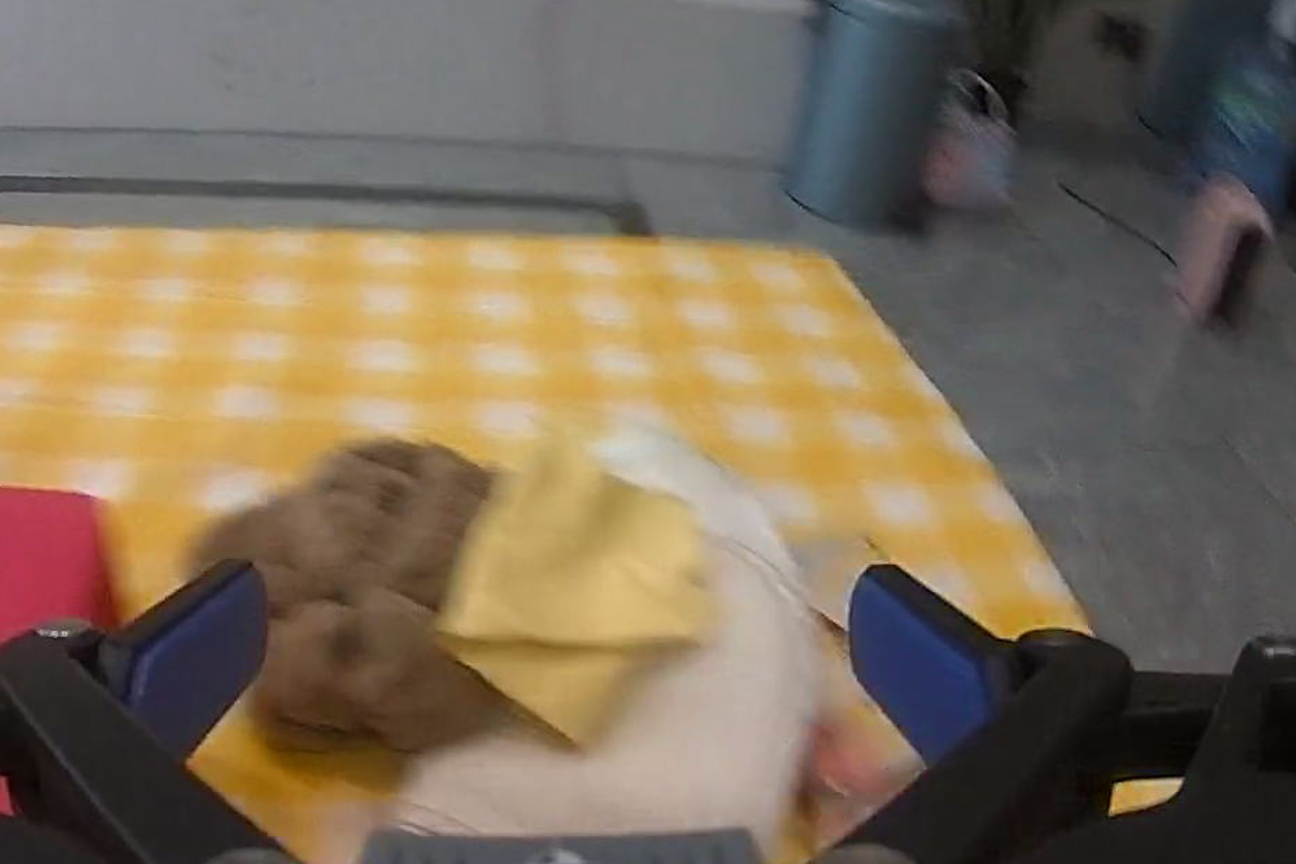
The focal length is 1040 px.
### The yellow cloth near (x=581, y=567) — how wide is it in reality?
7.5 centimetres.

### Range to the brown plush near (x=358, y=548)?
34.4 centimetres.

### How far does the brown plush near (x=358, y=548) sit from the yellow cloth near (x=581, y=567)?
7.6 centimetres.

